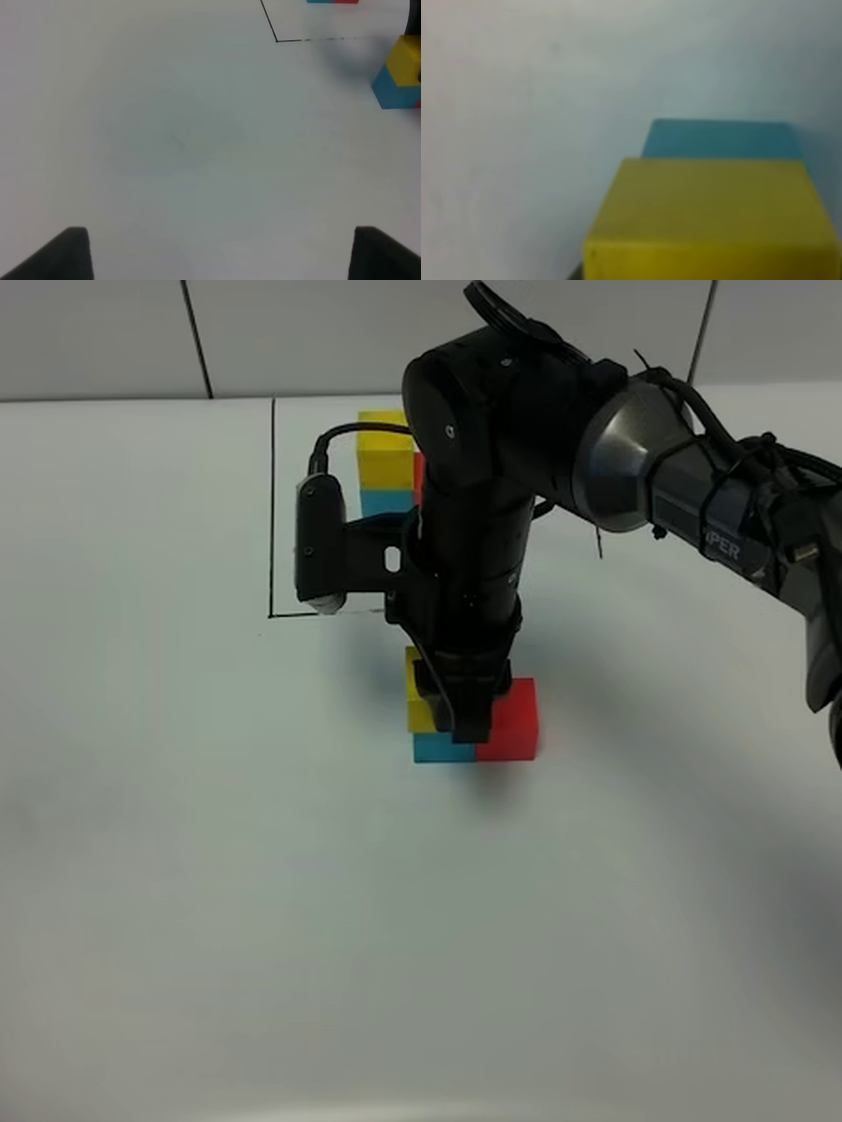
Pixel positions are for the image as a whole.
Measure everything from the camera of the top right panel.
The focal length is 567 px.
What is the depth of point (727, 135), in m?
0.16
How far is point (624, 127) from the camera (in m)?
0.17
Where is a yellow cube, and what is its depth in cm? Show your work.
Position in the image: (711, 257)
Edges: (584, 263), (841, 263)
Apparent size = 841 - 584 = 257 px
Real size ≈ 4.3 cm
Depth = focal length * real size / apparent size = 567 * 4.3 / 257 = 9.5 cm
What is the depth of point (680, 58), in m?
0.16
